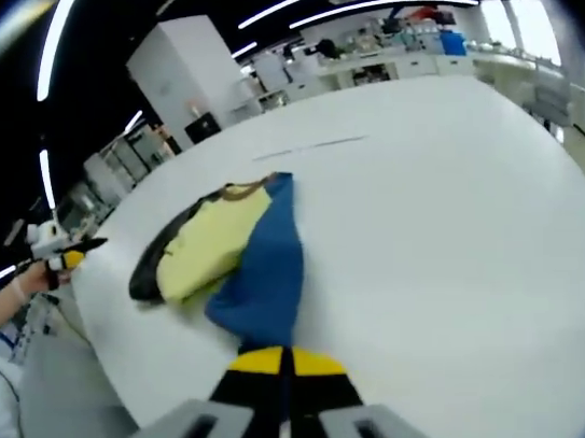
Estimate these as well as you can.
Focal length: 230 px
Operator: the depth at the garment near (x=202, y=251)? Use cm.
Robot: Looks like 27 centimetres.
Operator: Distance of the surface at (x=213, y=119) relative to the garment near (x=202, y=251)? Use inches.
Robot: 112 inches or so.
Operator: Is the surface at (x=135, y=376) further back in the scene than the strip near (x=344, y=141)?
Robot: No
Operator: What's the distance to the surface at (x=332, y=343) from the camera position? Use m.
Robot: About 0.16 metres.
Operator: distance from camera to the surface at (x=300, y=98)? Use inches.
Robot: Around 87 inches.
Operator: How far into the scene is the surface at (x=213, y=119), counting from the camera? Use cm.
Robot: Its depth is about 262 centimetres.
